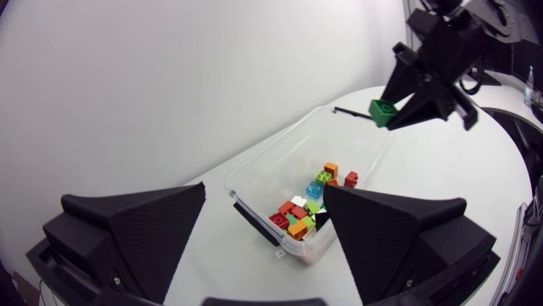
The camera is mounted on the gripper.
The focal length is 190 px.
does the spot at column 313, row 172 sit closer to the lens than the spot at column 368, row 73 does

yes

Compute the norm of the vector from the spot at column 313, row 172 to the spot at column 233, row 14. Reply in plain English.

Around 19.3 inches, point to point.

depth from camera for the spot at column 391, row 274
Reply in plain English.

Approximately 1.8 inches.

Quick one: depth of the spot at column 385, row 130? Reply in plain English.

The spot at column 385, row 130 sits about 12.5 inches away.

What's the camera's distance to the spot at column 189, row 39? Reply in plain English.

Maybe 17.6 inches.

So how far is the spot at column 368, row 73 from the spot at column 189, row 39? Reply in plain English.

approx 34.9 inches

